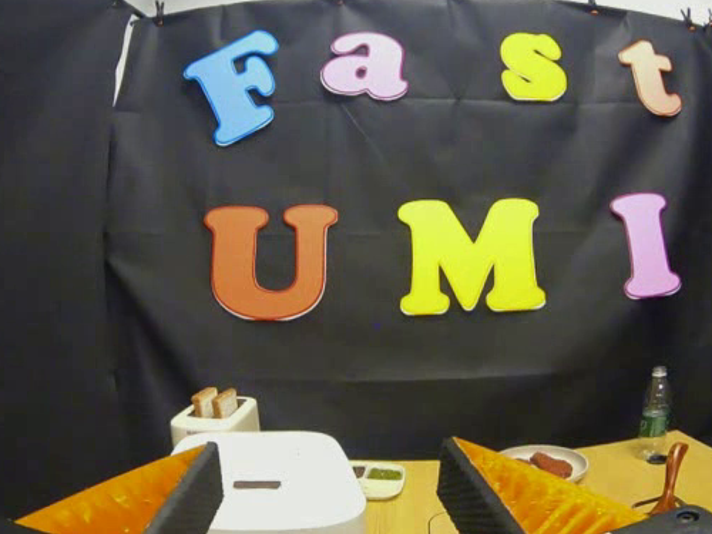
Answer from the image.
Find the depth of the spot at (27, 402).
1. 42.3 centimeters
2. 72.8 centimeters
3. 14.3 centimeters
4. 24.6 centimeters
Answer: 2
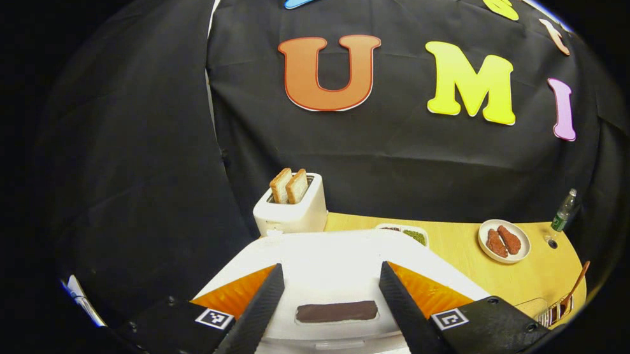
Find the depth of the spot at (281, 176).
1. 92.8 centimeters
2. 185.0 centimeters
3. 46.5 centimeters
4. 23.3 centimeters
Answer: 3
